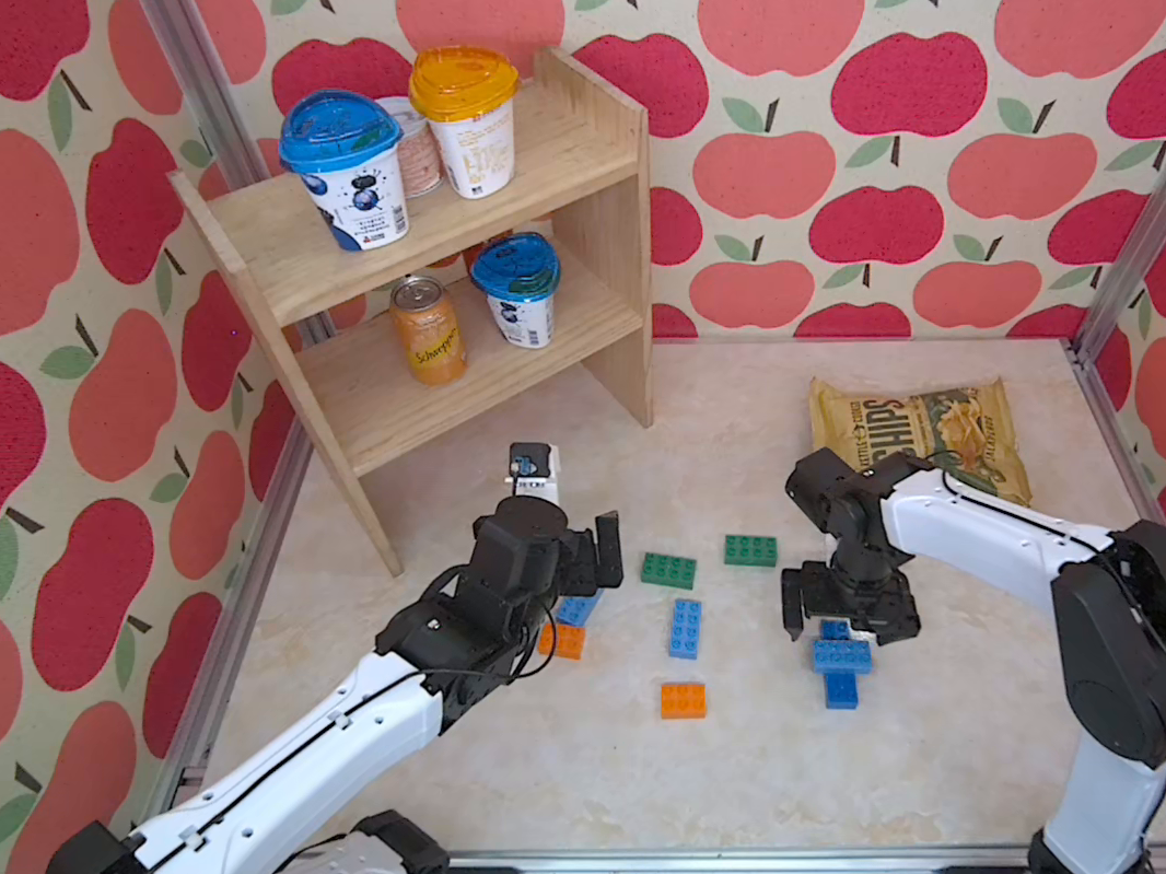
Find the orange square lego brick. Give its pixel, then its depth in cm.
(678, 700), 87.1 cm
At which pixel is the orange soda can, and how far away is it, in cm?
(427, 324), 81.8 cm
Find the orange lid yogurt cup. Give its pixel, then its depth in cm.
(478, 156), 72.2 cm
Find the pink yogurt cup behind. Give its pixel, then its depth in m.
(427, 178), 0.760 m
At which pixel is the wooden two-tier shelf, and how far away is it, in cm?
(583, 193), 79.2 cm
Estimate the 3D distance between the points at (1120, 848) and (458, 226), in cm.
74.4
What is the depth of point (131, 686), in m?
0.834
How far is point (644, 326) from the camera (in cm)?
97.9
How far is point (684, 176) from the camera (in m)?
1.065
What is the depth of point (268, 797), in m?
0.461
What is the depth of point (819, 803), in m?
0.822
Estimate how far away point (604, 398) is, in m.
1.170
